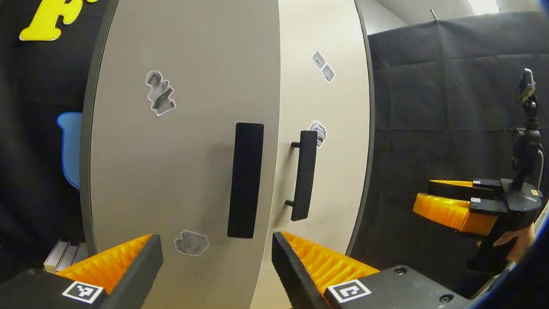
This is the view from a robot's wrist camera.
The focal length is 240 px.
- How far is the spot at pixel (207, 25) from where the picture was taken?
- Roughly 261mm.
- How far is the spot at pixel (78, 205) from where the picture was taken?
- Roughly 632mm.
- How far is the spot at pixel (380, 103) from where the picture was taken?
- Roughly 1015mm.
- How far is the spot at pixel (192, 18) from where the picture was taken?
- Roughly 258mm.
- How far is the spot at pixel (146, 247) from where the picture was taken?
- Roughly 121mm.
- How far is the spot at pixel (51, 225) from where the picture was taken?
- Roughly 547mm.
